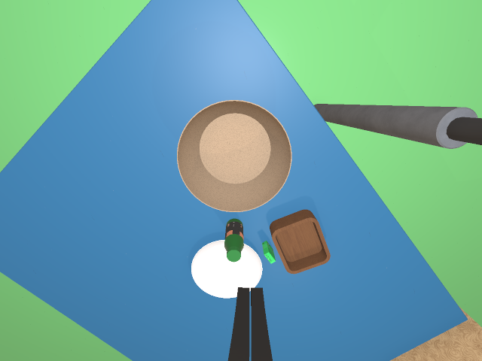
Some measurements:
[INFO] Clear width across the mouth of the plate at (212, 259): 0.19 m
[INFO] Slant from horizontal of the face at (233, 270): 0°
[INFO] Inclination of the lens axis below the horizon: 71°
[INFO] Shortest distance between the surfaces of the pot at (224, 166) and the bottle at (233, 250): 0.07 m
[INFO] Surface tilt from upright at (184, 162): 12°
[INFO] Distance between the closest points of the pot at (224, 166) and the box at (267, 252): 0.15 m
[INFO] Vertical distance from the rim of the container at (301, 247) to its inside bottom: 0.04 m
